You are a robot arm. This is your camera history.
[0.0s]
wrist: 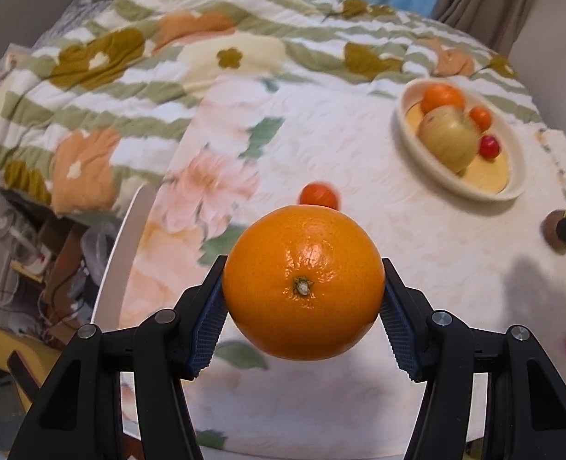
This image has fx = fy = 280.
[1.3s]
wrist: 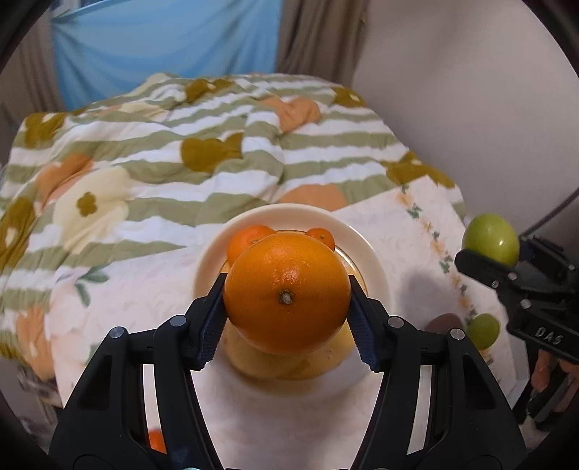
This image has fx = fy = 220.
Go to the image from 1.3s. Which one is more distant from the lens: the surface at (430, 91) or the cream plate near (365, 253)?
The surface at (430, 91).
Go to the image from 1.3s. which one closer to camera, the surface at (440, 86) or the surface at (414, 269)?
The surface at (414, 269).
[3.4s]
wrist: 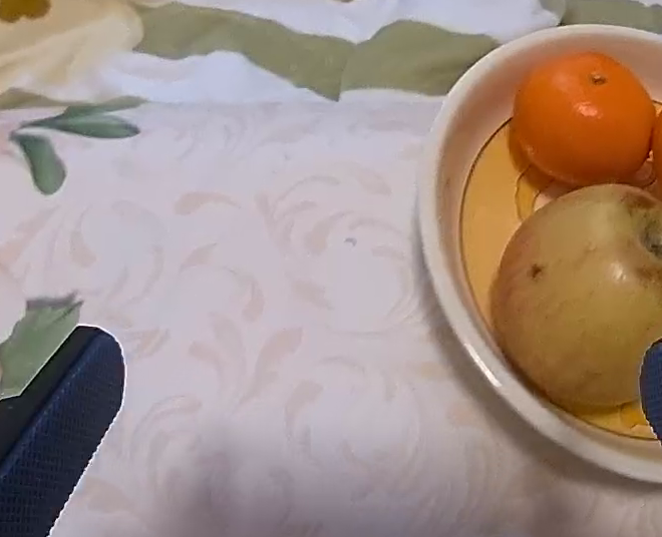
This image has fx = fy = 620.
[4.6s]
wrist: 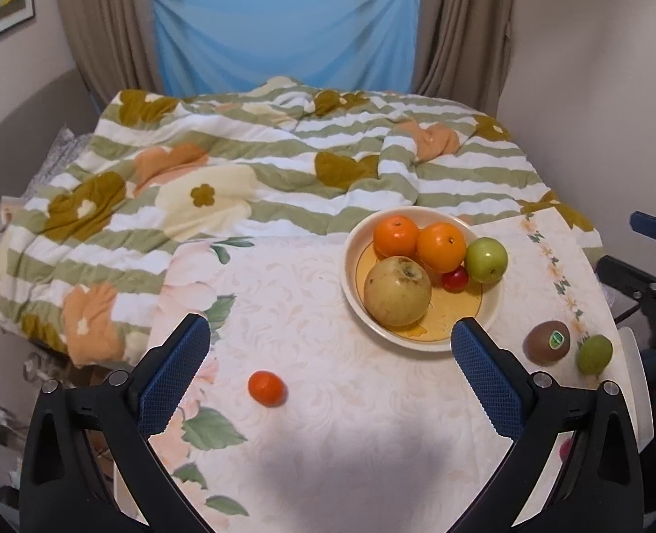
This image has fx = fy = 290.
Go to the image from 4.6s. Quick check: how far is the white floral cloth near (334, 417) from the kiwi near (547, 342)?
Around 249 mm.
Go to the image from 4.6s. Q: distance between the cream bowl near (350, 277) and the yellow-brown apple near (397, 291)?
Around 74 mm.
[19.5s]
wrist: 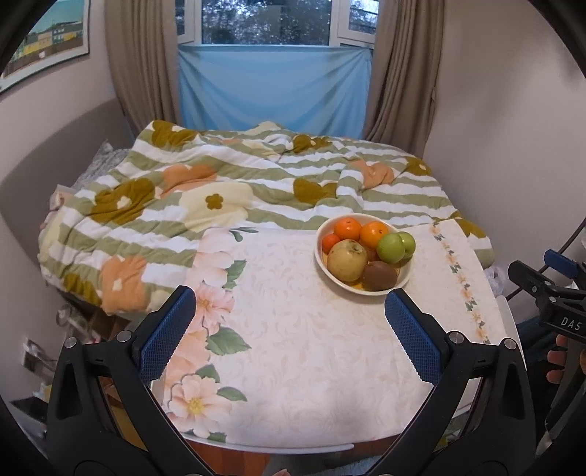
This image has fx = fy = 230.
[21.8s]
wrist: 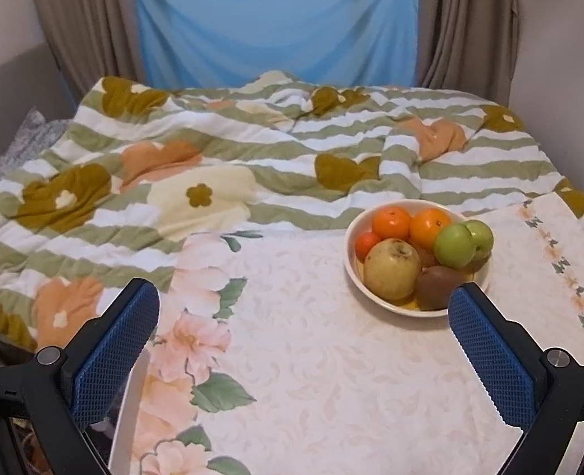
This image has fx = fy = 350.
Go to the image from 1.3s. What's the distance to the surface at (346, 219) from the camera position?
Around 308 mm.
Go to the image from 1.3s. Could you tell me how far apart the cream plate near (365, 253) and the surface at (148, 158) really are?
Around 578 mm.
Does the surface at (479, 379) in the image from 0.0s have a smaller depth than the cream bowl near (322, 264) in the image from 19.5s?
Yes.
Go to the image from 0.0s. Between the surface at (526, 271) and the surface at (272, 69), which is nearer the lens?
The surface at (526, 271).
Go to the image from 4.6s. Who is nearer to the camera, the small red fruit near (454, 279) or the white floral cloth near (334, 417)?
The white floral cloth.
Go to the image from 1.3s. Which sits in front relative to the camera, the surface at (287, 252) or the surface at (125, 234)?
The surface at (287, 252).
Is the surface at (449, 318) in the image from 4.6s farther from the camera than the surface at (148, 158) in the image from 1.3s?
No.
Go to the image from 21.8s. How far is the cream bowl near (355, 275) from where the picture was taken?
Around 413 mm.
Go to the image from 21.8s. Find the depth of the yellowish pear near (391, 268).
Around 377 mm.
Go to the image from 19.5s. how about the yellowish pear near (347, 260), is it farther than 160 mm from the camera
Yes.
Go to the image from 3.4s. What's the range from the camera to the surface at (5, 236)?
Around 232 mm.
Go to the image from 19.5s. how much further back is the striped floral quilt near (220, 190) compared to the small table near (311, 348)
Around 503 mm.
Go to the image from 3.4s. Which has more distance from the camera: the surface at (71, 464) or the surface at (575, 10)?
The surface at (575, 10).
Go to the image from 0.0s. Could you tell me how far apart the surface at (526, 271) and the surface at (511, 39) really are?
Around 1429 mm.
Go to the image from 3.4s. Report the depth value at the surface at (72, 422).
Around 96 mm.
